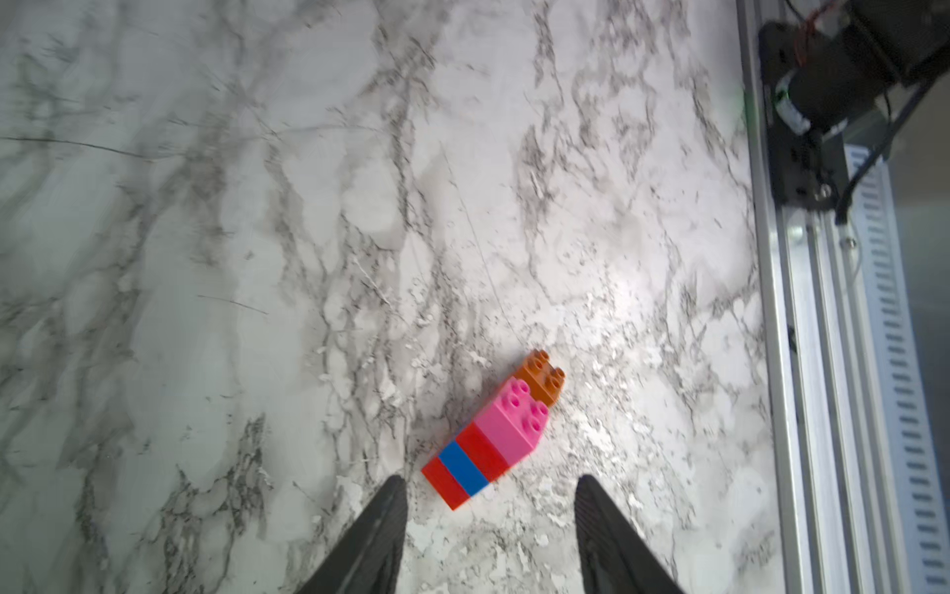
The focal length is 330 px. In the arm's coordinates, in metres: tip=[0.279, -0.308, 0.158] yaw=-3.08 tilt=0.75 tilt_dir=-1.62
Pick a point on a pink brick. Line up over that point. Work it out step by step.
Pink brick: at (512, 419)
Going straight down, the gripper lands at: (469, 448)
Gap right in the image ≈ 0.023 m
Gap up in the image ≈ 0.015 m
Image right, in the arm's axes = (cos(yaw), sin(yaw)) = (cos(-3.08), sin(-3.08)) = (-0.998, -0.062)
Image up, in the arm's axes = (-sin(yaw), cos(yaw)) = (0.062, -0.998)
Move = gap right × image right + gap up × image up = 0.023 × (-0.998, -0.062) + 0.015 × (0.062, -0.998) = (-0.022, -0.016) m
Target = tip + move = (0.279, -0.308) + (-0.022, -0.016) = (0.257, -0.324) m
Distance to move = √((-0.022)² + (-0.016)²) = 0.027 m
Lined up to begin with (within 0.02 m)? 0.027 ≥ 0.02, so no
